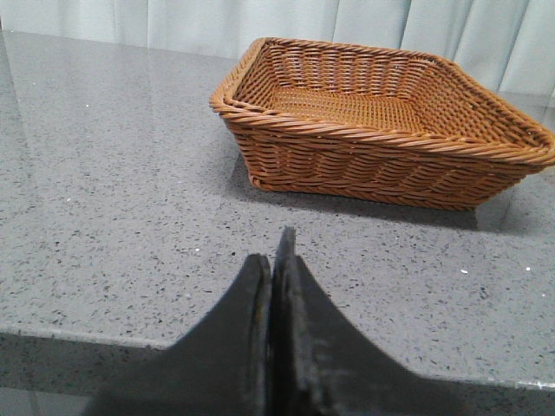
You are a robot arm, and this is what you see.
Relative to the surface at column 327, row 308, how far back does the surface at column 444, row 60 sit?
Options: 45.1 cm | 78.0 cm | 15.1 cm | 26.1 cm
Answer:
45.1 cm
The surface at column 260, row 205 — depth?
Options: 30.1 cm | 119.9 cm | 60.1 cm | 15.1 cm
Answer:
30.1 cm
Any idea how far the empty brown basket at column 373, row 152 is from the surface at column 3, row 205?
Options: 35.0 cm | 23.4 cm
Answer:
23.4 cm
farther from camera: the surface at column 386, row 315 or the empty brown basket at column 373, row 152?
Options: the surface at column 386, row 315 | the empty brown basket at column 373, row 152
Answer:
the empty brown basket at column 373, row 152
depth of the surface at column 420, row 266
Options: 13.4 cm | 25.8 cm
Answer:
25.8 cm
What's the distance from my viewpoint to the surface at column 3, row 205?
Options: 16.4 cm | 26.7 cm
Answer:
26.7 cm
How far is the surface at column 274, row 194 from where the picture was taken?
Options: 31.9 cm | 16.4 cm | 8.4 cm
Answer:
31.9 cm
